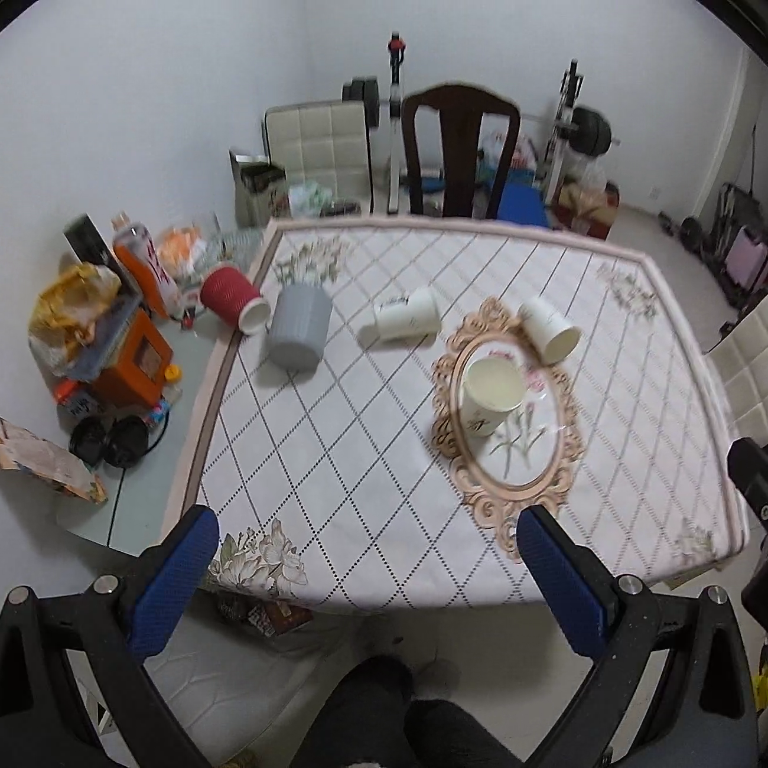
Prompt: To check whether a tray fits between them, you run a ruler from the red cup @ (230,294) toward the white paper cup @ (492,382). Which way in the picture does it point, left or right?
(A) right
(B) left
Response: (A)

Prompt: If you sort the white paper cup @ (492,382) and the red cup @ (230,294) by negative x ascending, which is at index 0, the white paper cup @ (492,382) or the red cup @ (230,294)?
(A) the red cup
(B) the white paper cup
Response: (B)

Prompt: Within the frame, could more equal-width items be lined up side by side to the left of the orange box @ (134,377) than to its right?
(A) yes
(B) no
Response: (B)

